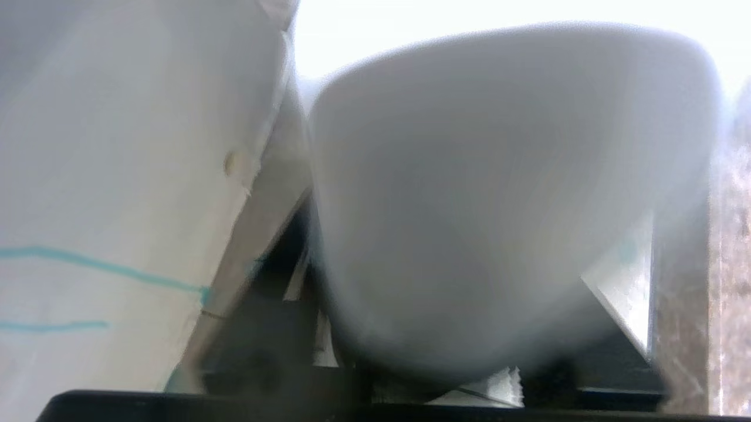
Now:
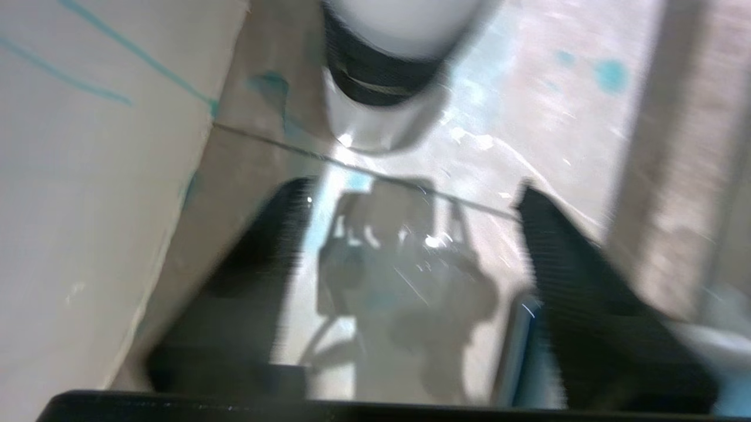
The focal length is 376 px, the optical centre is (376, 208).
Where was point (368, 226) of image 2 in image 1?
out of view
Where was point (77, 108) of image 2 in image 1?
[39, 354]
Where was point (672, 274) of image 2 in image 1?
out of view
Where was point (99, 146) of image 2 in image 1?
[59, 384]
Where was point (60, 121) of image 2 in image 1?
[12, 376]
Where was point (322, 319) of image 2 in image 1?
out of view
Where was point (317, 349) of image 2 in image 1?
out of view
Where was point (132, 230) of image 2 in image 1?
out of view
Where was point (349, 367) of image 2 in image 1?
out of view
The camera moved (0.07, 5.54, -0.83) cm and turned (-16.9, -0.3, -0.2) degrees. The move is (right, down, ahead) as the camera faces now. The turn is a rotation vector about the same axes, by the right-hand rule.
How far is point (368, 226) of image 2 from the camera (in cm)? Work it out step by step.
Same point in image 1: out of view, so can't triangulate
Estimated depth ≈ 28.1 cm
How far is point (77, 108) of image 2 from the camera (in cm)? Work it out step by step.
Same point in image 1: (39, 354)
Lens distortion: small
Corrected for the turn = (39, 354) rotated by (16.9, 0.3, 0.2) degrees = (64, 235)
Shift in y = 235 - 108 = 127 px
Pixels from centre = 235 - 208 = 27 px
Depth = (focal length · move down - pixels from centre · move ahead) / shift = (376 · 5.54 - 27 · (-0.83)) / 127 = (2083.04 - (-22.41)) / 127 = 2105.45 / 127 = 16.6 cm
